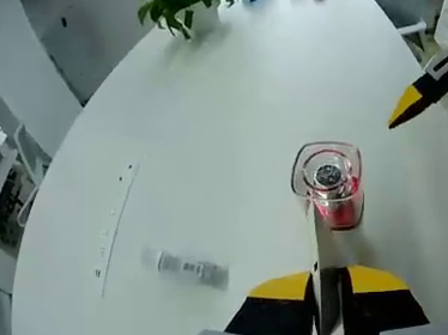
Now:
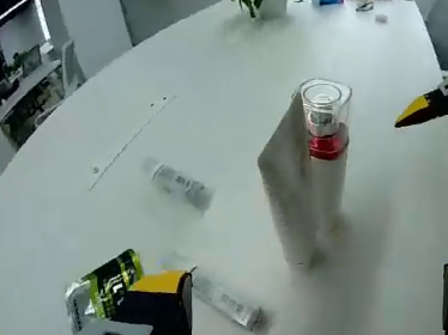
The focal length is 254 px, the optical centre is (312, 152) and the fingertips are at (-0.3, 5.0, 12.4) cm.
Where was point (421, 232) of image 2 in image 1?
out of view
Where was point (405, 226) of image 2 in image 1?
[432, 233]
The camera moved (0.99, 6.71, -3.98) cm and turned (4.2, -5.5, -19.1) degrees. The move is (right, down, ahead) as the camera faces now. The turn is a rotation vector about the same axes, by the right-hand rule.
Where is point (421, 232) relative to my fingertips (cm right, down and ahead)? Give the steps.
In image 1: out of view, so can't triangulate
Estimated depth ≈ 27.4 cm
Right of the camera ≈ 13.0 cm
Down from the camera ≈ 9.6 cm
Offset = (right, down, depth) - fingertips = (13.0, 9.6, 27.4) - (-0.3, 5.0, 12.4) = (13.3, 4.6, 15.0) cm
Is that point where the fingertips would close? no
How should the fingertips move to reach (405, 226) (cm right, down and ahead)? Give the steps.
In image 1: (432, 233)
Lens distortion: too large to triangulate
Estimated depth ≈ 28.2 cm
Right of the camera ≈ 11.2 cm
Down from the camera ≈ 8.9 cm
Offset = (right, down, depth) - fingertips = (11.2, 8.9, 28.2) - (-0.3, 5.0, 12.4) = (11.5, 3.9, 15.8) cm
Is that point where the fingertips would close? no
